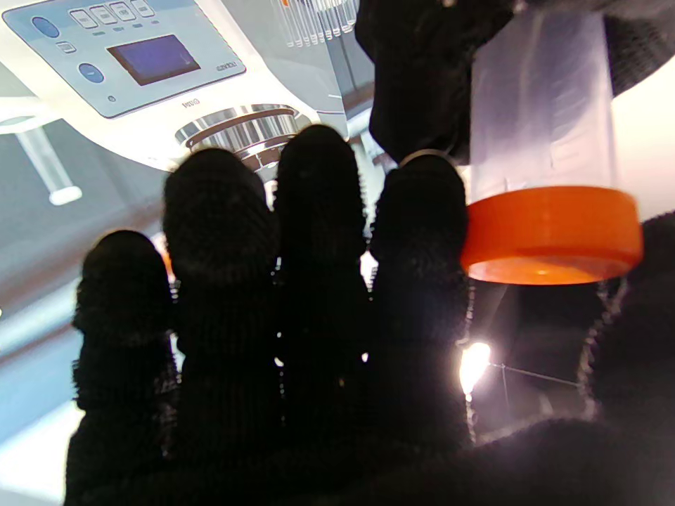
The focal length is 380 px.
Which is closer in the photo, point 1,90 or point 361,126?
point 1,90

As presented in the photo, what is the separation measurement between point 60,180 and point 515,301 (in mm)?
3646

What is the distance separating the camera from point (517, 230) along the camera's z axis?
87 mm

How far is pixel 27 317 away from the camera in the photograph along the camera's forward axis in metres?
0.44

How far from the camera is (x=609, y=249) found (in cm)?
8.2

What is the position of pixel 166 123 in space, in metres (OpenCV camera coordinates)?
(-0.274, -0.207, 0.593)

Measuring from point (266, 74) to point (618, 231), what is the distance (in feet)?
2.70

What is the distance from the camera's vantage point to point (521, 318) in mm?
3382

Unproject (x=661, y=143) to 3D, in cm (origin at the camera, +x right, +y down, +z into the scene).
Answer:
(254.4, -86.8, 319.0)

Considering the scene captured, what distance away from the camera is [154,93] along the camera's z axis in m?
0.58

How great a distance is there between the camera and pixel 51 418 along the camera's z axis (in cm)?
45.5

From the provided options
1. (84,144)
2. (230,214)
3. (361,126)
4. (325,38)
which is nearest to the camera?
(230,214)

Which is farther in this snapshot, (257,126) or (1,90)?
(257,126)

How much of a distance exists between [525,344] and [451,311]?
11.477 feet

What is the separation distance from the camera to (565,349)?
3064 mm

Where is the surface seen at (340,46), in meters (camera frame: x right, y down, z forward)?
(0.006, -0.565, 1.051)

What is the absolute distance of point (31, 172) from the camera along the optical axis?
0.45 m

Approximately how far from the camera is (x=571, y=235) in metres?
0.08

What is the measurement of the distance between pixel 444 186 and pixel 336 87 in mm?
1019

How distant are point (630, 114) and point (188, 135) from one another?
12.441 feet

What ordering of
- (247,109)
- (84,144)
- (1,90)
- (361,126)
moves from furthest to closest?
(361,126) → (247,109) → (84,144) → (1,90)

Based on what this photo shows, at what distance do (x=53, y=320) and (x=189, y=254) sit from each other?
51.5cm

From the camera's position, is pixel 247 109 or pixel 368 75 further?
pixel 368 75
